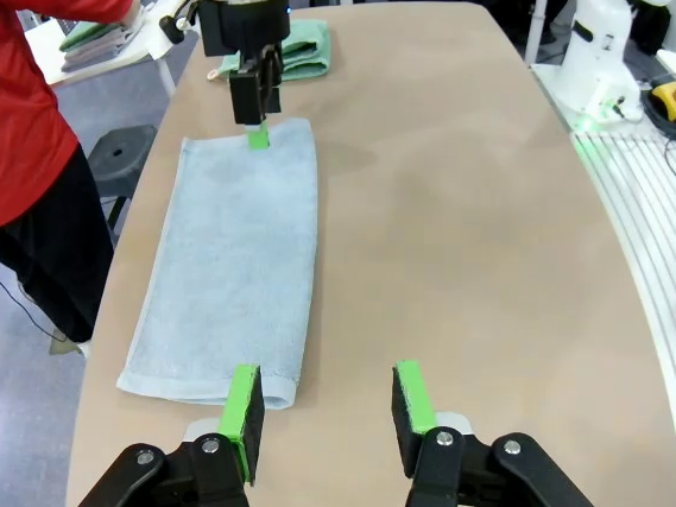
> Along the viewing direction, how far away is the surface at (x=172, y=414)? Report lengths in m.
0.360 metres
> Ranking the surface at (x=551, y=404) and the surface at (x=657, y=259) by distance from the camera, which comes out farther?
The surface at (x=657, y=259)
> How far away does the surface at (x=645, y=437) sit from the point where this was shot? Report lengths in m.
0.302 metres
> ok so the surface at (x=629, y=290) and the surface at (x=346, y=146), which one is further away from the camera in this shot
The surface at (x=346, y=146)
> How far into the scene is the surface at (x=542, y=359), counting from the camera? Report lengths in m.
0.362 metres
